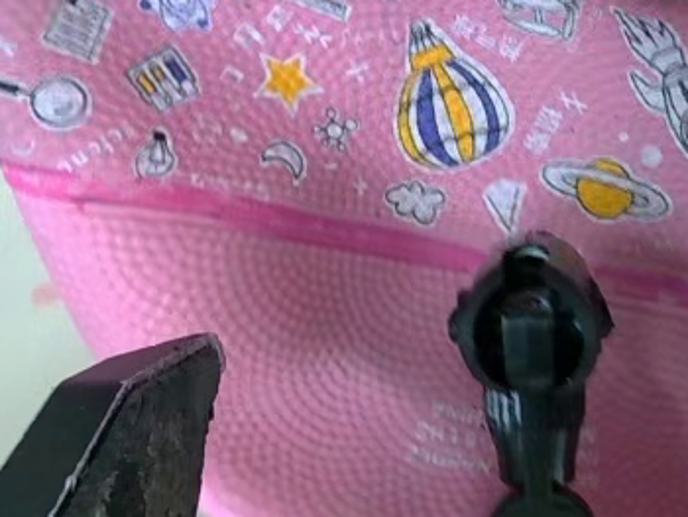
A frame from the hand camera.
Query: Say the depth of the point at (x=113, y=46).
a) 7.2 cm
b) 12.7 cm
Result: b
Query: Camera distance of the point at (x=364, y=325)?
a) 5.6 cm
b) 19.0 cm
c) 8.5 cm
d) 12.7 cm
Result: d
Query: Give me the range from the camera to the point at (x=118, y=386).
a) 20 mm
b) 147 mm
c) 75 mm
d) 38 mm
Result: c
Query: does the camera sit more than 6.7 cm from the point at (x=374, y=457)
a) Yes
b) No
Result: a
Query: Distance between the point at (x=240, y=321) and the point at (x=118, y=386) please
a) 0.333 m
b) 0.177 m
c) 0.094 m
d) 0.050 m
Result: d
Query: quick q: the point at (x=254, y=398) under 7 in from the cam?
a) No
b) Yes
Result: b
